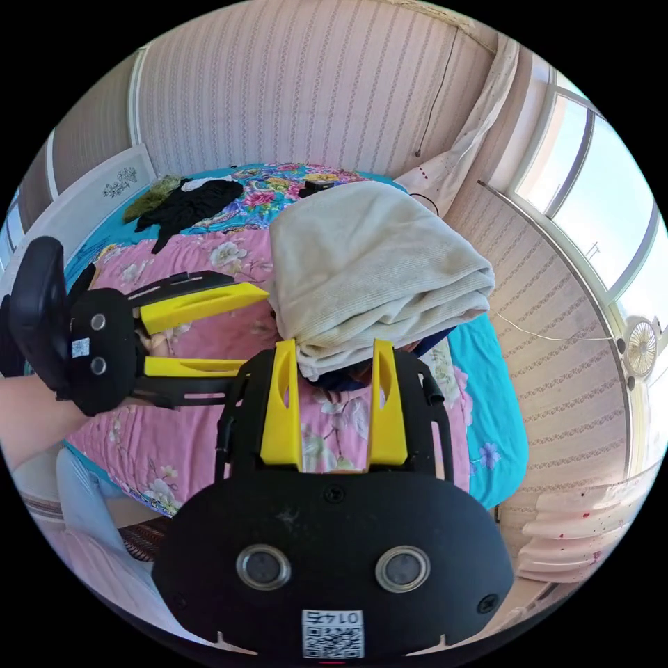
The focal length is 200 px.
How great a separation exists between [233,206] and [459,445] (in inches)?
43.72

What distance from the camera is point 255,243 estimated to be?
1.696 feet

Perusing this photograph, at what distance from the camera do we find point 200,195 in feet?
1.996

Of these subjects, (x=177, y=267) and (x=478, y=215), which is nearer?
(x=177, y=267)

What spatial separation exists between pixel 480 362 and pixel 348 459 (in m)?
0.415

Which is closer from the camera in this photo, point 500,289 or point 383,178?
point 500,289

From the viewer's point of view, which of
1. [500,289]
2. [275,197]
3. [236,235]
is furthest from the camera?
[500,289]

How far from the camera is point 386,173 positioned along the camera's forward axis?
1.131 meters

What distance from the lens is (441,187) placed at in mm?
1012

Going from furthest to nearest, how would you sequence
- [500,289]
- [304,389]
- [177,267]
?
[500,289], [177,267], [304,389]

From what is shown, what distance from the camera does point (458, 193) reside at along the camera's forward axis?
1.066 m

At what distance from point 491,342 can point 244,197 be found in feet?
3.710

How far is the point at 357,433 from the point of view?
1.052 ft

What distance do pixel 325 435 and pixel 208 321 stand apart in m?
0.342

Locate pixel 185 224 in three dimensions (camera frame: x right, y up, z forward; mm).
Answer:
(-587, 453, 550)

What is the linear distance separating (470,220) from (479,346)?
1.204m

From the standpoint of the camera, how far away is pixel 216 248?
0.484 m

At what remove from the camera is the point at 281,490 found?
44 mm

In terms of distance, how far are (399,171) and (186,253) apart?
5.023 ft

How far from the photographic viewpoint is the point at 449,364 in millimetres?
417

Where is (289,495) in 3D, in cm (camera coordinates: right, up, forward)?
(-1.3, -4.3, 4.4)

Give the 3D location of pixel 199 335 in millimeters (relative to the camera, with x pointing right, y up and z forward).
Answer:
(-292, 10, 362)
